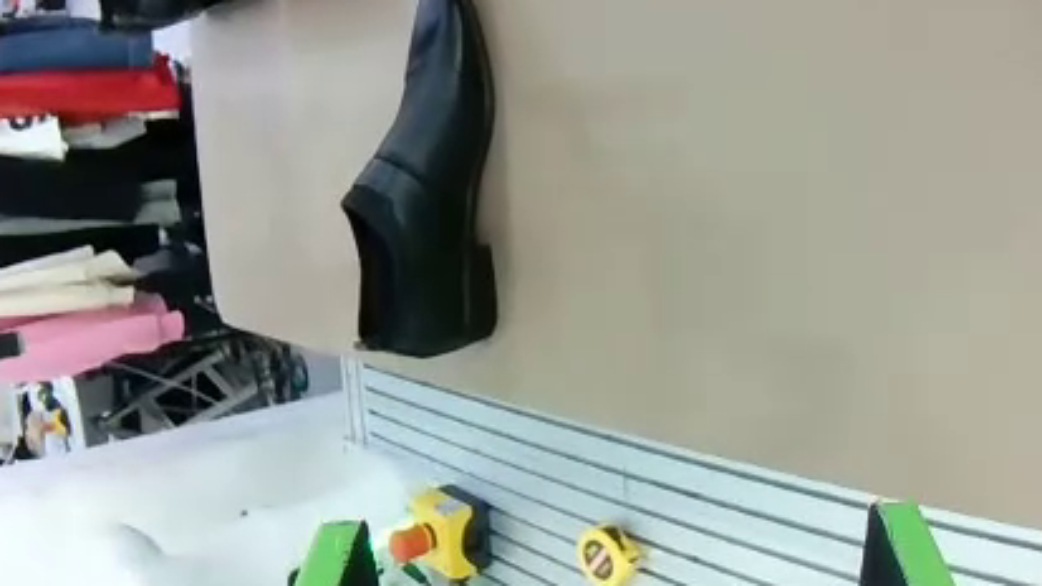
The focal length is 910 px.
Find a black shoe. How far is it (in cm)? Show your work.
Location: (430, 301)
Edge pixels: (417, 11), (421, 357)
Size in the image = sqrt((421 - 417)^2 + (357 - 11)^2) = 346 px
True size: about 25.0 cm
Depth = focal length * true size / size in the image = 910 * 25.0 / 346 = 65.8 cm
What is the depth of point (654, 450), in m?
0.78
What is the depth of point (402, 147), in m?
0.62
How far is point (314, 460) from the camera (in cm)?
215.1
